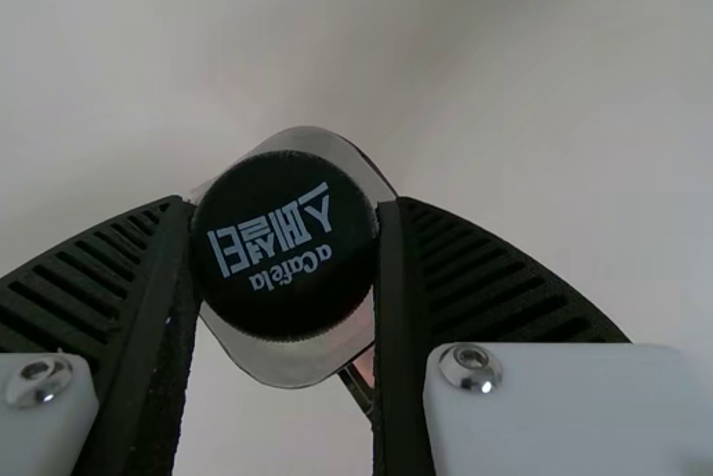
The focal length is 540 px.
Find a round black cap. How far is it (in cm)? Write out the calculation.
Location: (285, 226)
Edge pixels: (283, 151), (283, 339)
Size in pixels = 339 - 151 = 188 px
Physical size ≈ 3.8 cm
Depth = focal length × physical size / size in pixels = 540 × 3.8 / 188 = 10.9 cm
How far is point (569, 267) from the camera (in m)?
0.31
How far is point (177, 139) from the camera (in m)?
0.34
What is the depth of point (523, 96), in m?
0.35
